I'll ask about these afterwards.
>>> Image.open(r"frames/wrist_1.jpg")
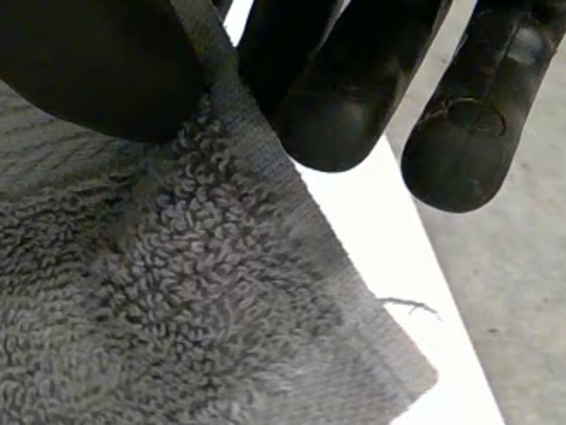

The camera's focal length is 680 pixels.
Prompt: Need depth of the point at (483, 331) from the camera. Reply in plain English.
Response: I'd estimate 20.6 in.

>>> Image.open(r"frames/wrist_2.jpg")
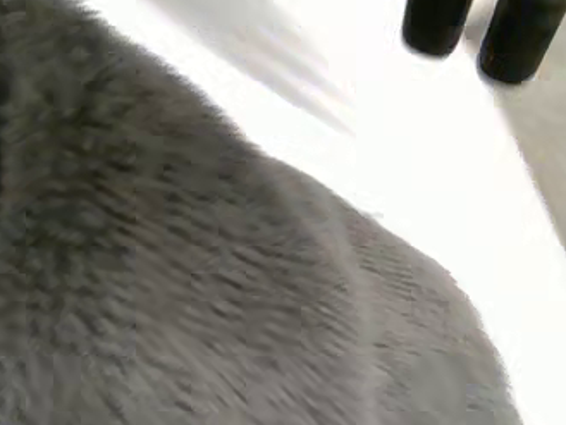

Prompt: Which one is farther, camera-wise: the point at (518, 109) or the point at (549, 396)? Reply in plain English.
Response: the point at (518, 109)

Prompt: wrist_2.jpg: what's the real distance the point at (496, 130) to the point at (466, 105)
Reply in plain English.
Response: Somewhere around 2.6 in.

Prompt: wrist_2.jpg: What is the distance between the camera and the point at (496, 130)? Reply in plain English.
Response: Roughly 28.1 in.

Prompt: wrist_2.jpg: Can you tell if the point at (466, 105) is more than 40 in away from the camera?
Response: Nope.

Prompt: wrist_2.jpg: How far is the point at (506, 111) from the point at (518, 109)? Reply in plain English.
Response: Looks like 0.5 in.

